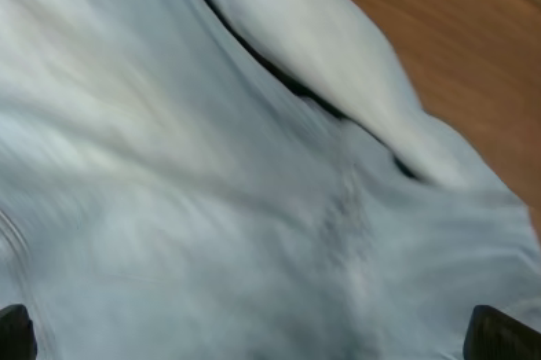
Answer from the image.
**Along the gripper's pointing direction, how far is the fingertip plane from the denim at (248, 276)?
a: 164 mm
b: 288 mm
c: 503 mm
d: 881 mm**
a

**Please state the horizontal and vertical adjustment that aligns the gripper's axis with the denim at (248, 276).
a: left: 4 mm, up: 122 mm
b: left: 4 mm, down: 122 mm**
b

